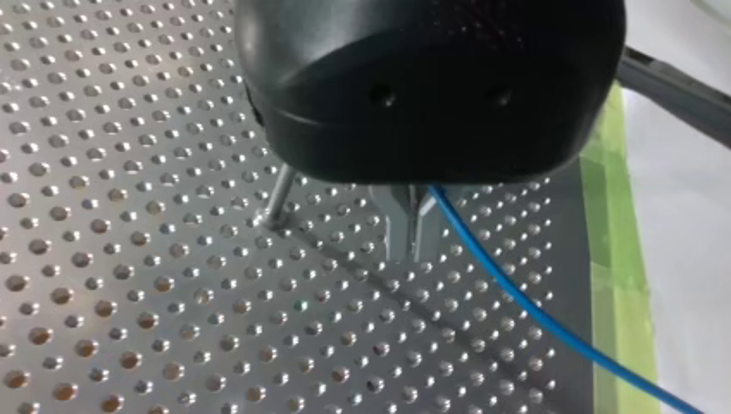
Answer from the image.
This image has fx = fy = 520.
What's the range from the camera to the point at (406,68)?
7.4 centimetres
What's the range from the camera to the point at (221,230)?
29.3 centimetres
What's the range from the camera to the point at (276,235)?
30.3 centimetres
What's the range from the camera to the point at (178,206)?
29.0 centimetres
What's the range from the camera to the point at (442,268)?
33.4 centimetres
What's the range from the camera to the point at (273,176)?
32.1 centimetres
